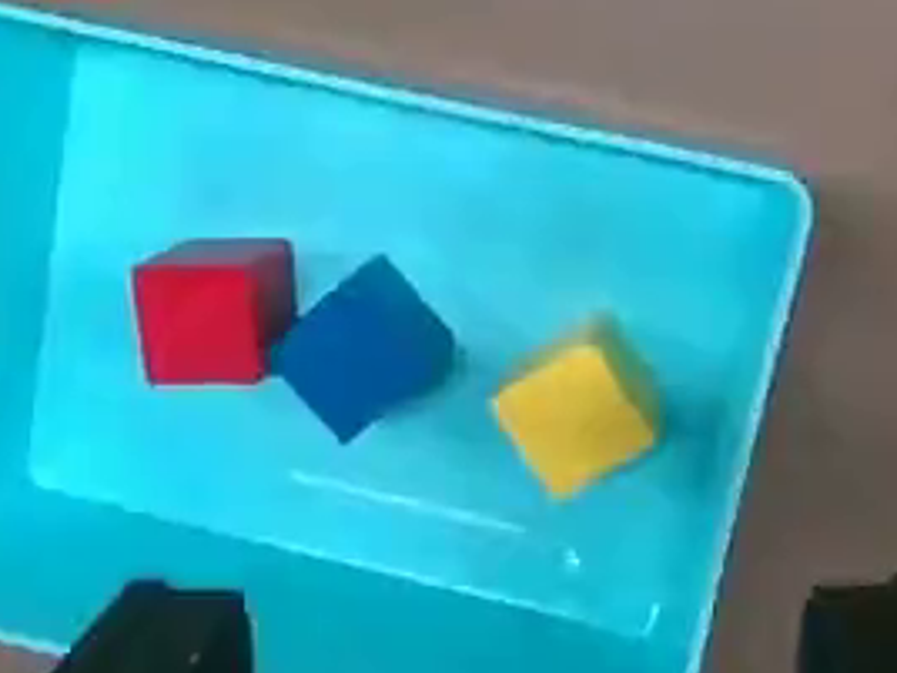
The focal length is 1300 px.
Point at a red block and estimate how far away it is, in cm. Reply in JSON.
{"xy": [215, 299], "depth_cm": 50.5}
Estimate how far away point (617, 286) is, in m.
0.540
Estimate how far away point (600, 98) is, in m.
0.529
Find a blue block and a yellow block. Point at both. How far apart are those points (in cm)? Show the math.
Blue block: pixel (373, 349), depth ≈ 50.5 cm
Yellow block: pixel (580, 403), depth ≈ 49.6 cm
Offset across the image ≈ 8.3 cm
Depth offset = 50.5 - 49.6 = 0.9 cm
Straight-line distance = √(offset across the image² + depth offset²) = √(8.3² + 0.9²) = 8.3 cm
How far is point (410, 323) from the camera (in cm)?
52.5
